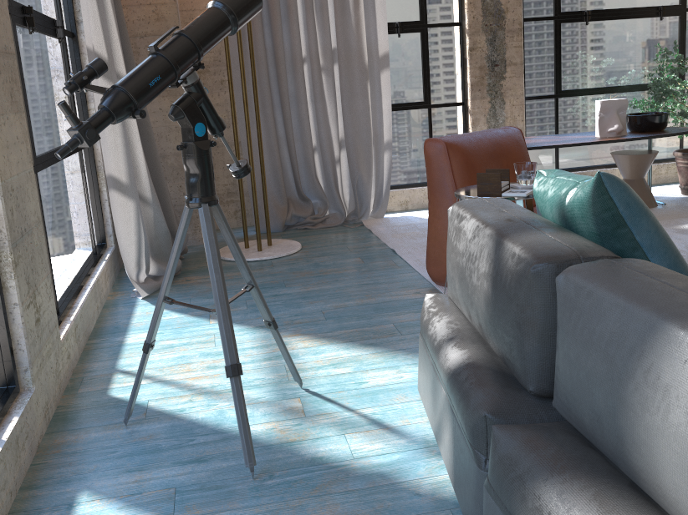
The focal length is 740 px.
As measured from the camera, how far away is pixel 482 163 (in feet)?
12.2

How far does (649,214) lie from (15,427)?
183 centimetres

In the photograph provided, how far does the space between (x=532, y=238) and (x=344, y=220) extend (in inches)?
150

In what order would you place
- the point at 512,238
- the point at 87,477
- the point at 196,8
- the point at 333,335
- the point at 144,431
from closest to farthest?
the point at 512,238 < the point at 87,477 < the point at 144,431 < the point at 333,335 < the point at 196,8

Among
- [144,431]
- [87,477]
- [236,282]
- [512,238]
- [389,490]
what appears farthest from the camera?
[236,282]

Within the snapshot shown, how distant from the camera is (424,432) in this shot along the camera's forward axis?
2300mm

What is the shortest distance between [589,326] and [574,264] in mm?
248

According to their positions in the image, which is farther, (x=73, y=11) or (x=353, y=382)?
(x=73, y=11)

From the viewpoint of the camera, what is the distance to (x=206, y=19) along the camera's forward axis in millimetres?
2155

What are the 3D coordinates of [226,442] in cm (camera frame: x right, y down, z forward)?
(-37, 58, 233)

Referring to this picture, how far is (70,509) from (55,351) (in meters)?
0.87

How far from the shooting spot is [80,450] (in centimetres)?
235

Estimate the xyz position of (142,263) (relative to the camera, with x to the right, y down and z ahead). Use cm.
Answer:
(-110, 3, 406)

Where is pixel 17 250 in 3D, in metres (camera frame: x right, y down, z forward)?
(-1.04, -0.02, 2.37)

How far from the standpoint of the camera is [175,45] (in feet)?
6.82

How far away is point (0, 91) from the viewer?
92.8 inches

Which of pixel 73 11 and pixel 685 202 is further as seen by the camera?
pixel 685 202

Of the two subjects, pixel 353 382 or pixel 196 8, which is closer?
pixel 353 382

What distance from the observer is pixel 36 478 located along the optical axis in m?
2.19

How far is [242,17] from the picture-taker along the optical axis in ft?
7.30

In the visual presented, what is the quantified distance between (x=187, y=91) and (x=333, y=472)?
1.18 metres

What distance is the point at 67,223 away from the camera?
3.55 m

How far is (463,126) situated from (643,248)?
4399 millimetres
